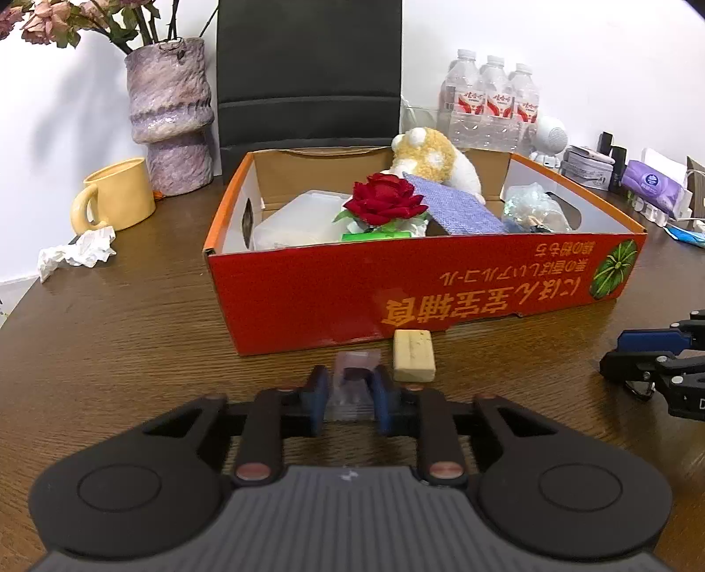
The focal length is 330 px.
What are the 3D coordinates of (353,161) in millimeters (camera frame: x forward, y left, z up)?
(347, -3, 150)

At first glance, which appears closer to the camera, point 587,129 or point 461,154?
point 461,154

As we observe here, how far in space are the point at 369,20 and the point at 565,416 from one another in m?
0.485

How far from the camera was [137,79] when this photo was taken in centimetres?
31.1

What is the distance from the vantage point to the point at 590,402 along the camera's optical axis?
0.506 feet

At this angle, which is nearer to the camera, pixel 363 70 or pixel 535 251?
pixel 535 251

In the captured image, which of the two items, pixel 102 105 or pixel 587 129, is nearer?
pixel 102 105

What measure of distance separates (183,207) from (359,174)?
24.0 centimetres

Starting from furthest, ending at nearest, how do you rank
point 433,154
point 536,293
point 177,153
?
point 177,153 → point 433,154 → point 536,293

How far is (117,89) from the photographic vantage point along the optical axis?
0.393 meters

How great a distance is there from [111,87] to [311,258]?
598 mm

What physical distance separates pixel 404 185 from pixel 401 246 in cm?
10.0

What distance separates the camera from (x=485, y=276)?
180 mm

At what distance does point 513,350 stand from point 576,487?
0.160m

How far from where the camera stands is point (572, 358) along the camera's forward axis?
18.4cm

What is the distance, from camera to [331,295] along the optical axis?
16.8cm

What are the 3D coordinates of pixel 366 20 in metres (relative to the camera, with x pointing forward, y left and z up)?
(0.329, -0.022, 0.371)

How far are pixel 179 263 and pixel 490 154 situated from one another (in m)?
0.382

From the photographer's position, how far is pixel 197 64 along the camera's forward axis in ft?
1.143

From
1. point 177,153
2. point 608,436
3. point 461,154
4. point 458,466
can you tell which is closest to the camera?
point 458,466

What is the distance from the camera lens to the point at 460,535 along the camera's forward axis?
41 millimetres

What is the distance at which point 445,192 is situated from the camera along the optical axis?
296mm

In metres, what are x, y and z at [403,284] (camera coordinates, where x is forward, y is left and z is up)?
(0.173, -0.028, 0.006)
